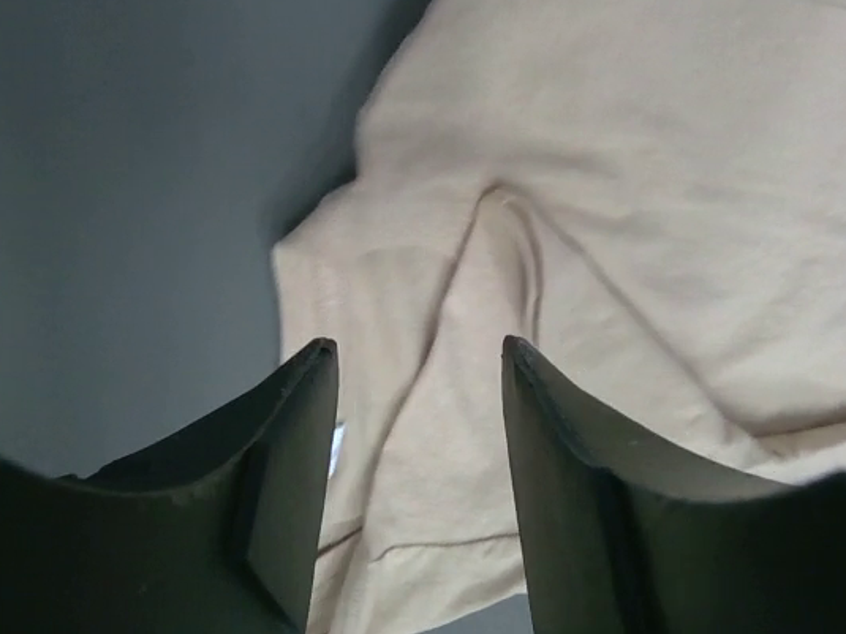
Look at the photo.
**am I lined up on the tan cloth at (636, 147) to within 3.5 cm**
No.

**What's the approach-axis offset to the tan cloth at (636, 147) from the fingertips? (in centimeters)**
Something like 9.7 cm.

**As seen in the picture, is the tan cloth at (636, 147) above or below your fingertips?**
The tan cloth at (636, 147) appears above the fingertips in the picture.

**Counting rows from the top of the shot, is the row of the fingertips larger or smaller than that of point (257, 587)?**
The row number is smaller for the fingertips.

